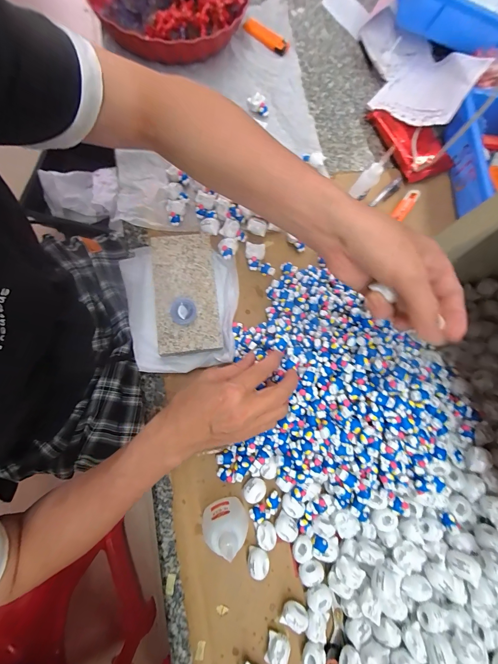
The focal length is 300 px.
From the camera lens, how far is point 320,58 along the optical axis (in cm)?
50.7

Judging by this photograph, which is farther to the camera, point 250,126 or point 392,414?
point 392,414

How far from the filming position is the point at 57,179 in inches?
33.09

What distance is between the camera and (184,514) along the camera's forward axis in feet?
1.053

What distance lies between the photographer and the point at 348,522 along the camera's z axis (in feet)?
1.029

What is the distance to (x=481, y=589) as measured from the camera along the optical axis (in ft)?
0.946

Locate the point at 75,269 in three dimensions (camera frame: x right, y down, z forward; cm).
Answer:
(-27.5, -9.8, 45.5)

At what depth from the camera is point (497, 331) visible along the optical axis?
0.385 metres

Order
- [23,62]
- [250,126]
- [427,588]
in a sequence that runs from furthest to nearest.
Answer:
[427,588]
[250,126]
[23,62]

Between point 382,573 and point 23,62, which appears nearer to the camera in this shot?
point 23,62

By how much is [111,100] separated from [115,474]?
337 mm

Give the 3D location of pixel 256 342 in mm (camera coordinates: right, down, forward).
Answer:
(8, 12, 351)

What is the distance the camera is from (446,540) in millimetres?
315

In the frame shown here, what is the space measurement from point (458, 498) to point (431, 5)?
0.701 m

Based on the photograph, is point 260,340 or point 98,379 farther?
point 98,379

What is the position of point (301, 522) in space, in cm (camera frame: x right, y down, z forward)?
(5.5, 20.3, 32.3)

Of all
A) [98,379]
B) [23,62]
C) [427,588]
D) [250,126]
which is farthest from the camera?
[98,379]

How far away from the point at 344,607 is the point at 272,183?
41.1 centimetres

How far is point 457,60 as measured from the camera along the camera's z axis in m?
0.495

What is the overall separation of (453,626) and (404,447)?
0.512 ft

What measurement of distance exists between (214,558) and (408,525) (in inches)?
7.93

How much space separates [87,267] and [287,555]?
0.506 meters

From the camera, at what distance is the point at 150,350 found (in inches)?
13.74
